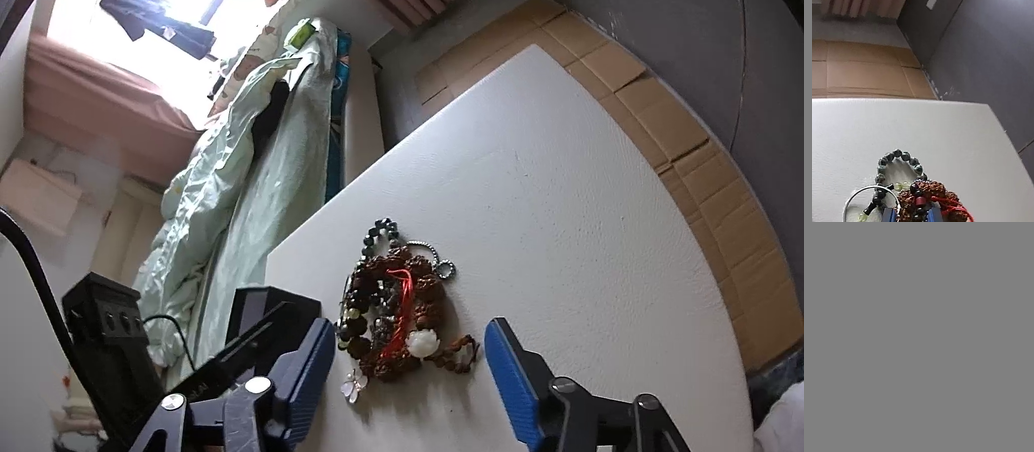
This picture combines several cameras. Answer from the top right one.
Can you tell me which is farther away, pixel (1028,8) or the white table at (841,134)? pixel (1028,8)
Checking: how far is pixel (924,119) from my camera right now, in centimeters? 26.4
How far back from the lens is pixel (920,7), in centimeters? 129.5
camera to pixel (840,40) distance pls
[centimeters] 115.8
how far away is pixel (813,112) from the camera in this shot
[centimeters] 20.4
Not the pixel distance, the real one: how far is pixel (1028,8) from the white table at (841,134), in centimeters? 75.6
